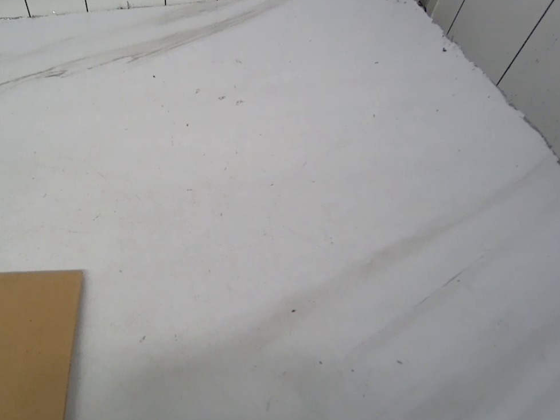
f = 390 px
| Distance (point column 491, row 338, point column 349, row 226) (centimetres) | 7.5 |
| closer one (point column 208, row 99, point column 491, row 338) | point column 491, row 338 |
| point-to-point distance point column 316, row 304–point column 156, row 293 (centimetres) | 7.4 |
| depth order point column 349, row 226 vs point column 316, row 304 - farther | point column 349, row 226 |
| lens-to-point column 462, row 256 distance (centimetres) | 22.3 |
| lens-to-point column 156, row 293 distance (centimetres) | 17.2 |
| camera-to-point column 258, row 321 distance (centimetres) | 17.4 |
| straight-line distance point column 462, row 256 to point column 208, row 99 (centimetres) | 17.7 |
